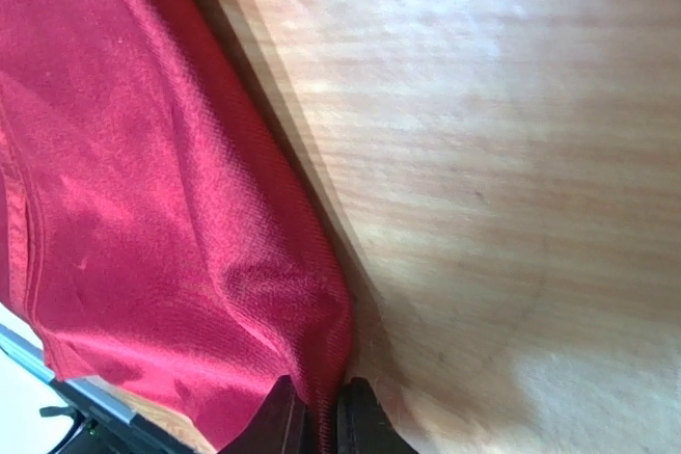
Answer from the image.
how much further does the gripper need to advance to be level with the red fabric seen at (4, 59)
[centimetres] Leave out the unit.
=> 4.7
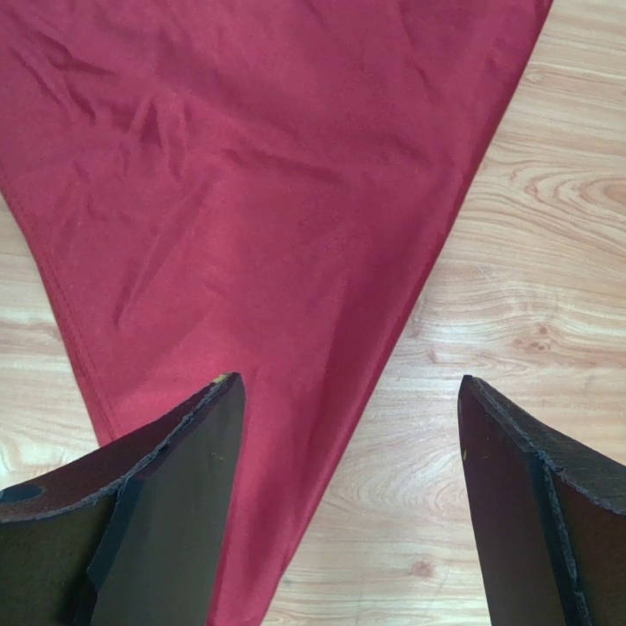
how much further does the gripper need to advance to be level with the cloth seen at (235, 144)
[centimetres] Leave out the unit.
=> 21.0
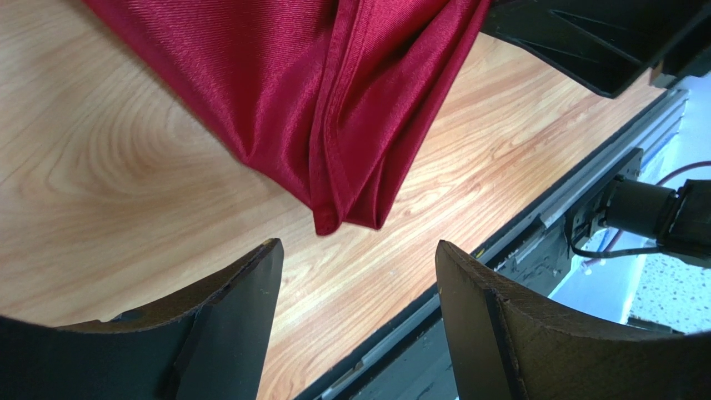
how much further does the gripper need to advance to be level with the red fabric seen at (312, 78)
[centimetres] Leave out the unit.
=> 5.8
